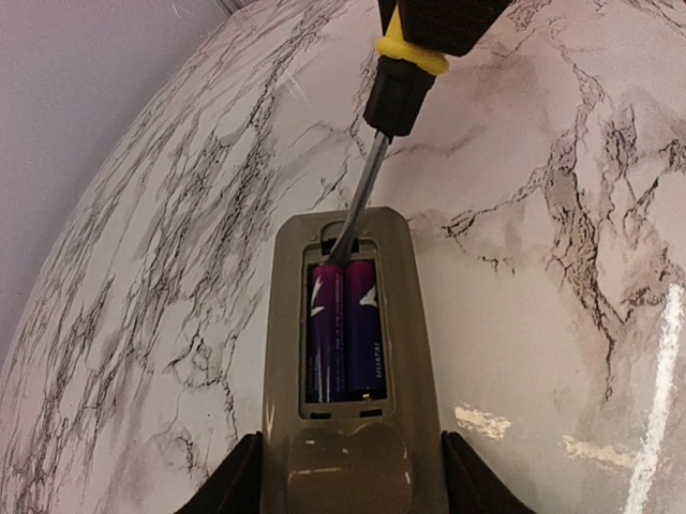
how far is pixel (98, 148) from pixel (502, 425) in real life
(A) 0.379 meters
(B) 0.662 meters
B
How far is pixel (237, 151) from pixel (199, 108)?
(A) 1.561 meters
(B) 0.722 meters
(C) 0.154 meters
(D) 0.334 meters
C
How far from pixel (351, 261) is pixel (593, 453)?
(A) 0.094 meters
(B) 0.264 meters
(C) 0.057 meters
(D) 0.158 meters
A
